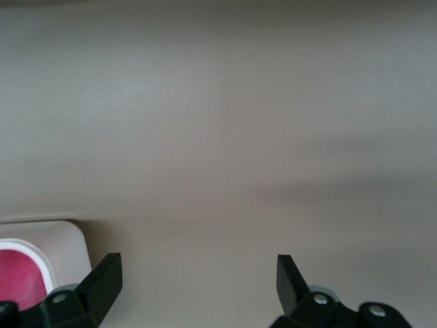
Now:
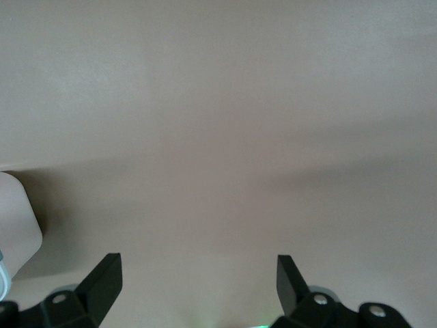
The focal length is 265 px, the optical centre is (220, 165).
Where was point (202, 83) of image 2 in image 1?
[280, 149]
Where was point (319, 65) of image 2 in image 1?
[407, 138]
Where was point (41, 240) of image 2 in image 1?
hidden
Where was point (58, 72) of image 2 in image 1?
[133, 128]
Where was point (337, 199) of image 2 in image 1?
[413, 277]
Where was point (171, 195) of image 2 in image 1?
[233, 257]
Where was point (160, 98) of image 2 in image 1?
[234, 160]
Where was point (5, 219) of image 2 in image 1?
[69, 276]
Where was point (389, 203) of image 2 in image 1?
out of view
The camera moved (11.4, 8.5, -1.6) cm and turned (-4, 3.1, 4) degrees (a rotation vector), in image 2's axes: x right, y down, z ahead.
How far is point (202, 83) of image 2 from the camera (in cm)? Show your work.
Same point in image 1: (280, 149)
Lens distortion: small
Corrected for the turn = (280, 149) rotated by (4, -3.1, -4) degrees = (264, 127)
Disparity in x = 264 - 202 = 62 px
Pixels from centre = 264 - 220 = 44 px
Depth = (focal length * move right - pixels from centre * move ahead) / disparity = (265 * 11.4 - 44 * (-1.6)) / 62 = (3021 - (-70.4)) / 62 = 3091.4 / 62 = 49.9 cm
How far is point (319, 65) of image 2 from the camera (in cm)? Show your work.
Same point in image 1: (407, 138)
Lens distortion: small
Corrected for the turn = (407, 138) rotated by (4, -3.1, -4) degrees = (385, 108)
Disparity in x = 385 - 319 = 66 px
Pixels from centre = 385 - 220 = 165 px
Depth = (focal length * move right - pixels from centre * move ahead) / disparity = (265 * 11.4 - 165 * (-1.6)) / 66 = (3021 - (-264)) / 66 = 3285 / 66 = 49.8 cm
